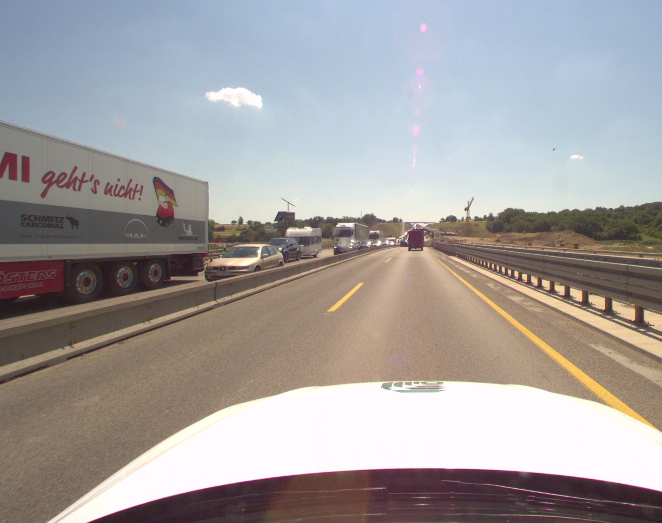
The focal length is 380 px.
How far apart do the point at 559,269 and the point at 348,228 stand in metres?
44.7

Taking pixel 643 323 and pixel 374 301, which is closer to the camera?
pixel 643 323

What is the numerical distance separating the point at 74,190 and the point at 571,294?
40.8ft

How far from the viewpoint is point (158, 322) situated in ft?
24.9

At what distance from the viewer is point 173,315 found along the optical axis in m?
8.05

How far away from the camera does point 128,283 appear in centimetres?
1277

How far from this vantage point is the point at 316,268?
18.9m

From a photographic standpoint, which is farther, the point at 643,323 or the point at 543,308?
the point at 543,308

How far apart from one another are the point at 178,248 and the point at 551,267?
1230 cm

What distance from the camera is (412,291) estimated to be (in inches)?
438

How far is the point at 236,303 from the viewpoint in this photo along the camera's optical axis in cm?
1025

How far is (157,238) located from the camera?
13.7 m

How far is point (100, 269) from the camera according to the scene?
38.2 feet

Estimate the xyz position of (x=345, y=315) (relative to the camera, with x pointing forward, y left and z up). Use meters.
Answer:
(7.92, -0.36, -1.08)

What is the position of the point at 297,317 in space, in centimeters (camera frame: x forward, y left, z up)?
(787, 57, -108)

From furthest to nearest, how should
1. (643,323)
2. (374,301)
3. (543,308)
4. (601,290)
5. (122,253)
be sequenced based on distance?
(122,253), (374,301), (543,308), (601,290), (643,323)

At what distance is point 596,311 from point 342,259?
1953 centimetres

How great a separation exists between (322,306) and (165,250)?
7350 millimetres

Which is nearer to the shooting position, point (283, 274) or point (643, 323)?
point (643, 323)

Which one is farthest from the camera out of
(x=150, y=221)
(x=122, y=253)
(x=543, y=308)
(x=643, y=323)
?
(x=150, y=221)

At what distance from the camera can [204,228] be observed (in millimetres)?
16440

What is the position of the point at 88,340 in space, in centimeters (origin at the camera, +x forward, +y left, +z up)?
(627, 329, -107)

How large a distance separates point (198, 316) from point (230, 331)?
1.94m
